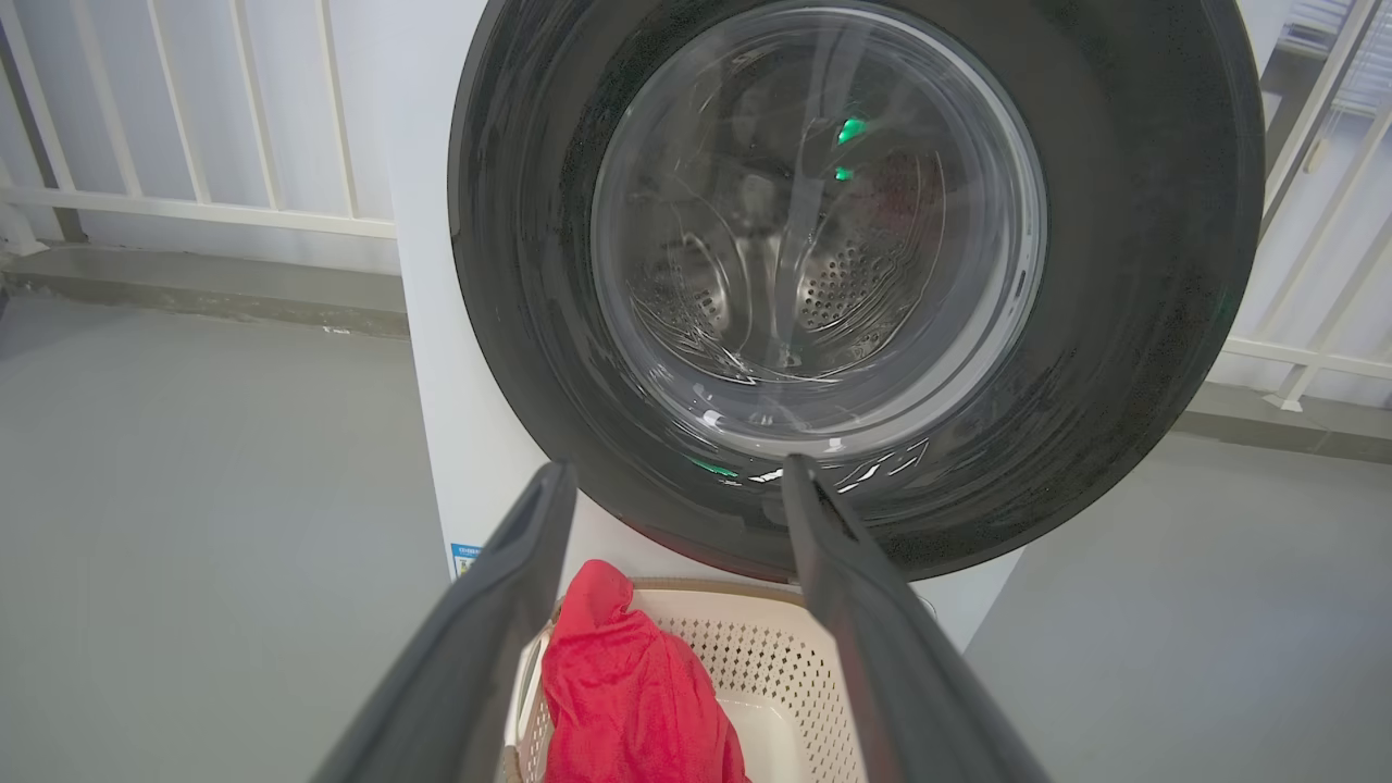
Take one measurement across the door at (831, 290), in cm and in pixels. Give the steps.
True size ~ 47.2 cm
Endpoints: (462, 290), (1244, 290)
Size in the image = 1244 - 462 = 782 px
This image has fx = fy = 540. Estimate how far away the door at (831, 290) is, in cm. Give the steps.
Depth = focal length * true size / size in the image = 540 * 47.2 / 782 = 32.6 cm
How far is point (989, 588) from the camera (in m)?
0.54
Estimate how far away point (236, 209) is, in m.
1.10
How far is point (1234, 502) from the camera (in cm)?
96.5
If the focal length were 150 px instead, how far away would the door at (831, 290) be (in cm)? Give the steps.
Depth = focal length * true size / size in the image = 150 * 47.2 / 782 = 9.1 cm
